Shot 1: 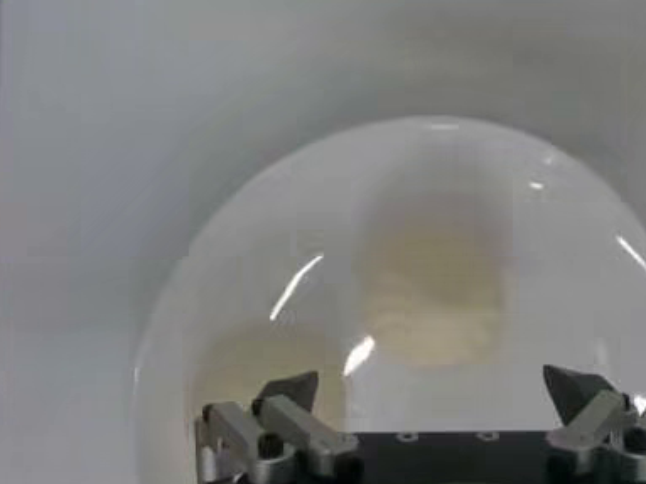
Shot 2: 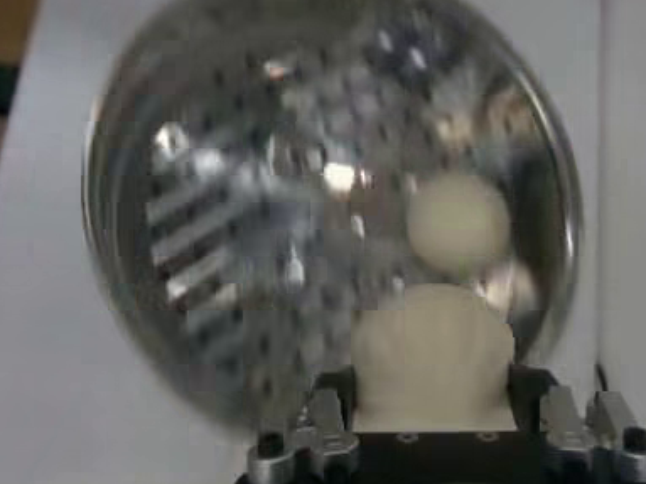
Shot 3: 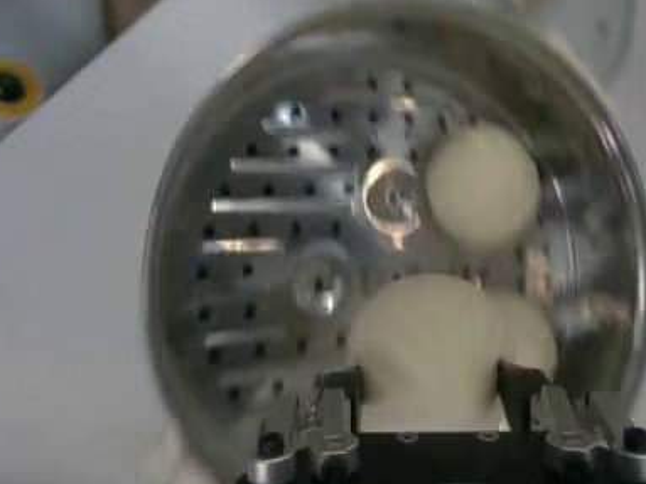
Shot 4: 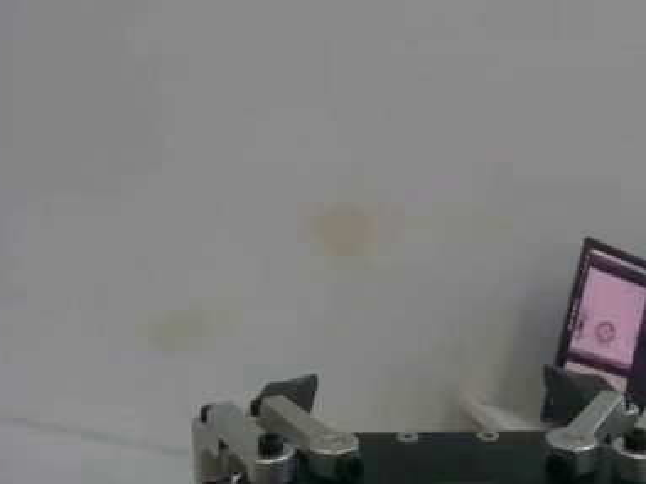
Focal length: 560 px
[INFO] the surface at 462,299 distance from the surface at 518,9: 43 centimetres
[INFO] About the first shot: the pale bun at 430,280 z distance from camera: 31 centimetres
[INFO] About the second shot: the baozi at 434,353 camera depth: 22 centimetres
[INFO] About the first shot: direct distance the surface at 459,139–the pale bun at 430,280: 8 centimetres
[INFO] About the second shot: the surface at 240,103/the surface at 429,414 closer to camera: the surface at 429,414
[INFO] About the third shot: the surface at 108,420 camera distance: 45 centimetres
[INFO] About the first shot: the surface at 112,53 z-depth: 30 centimetres
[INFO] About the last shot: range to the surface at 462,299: 78 centimetres
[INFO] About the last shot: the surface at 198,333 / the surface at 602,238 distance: 60 centimetres
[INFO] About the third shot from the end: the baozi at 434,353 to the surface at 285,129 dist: 22 centimetres
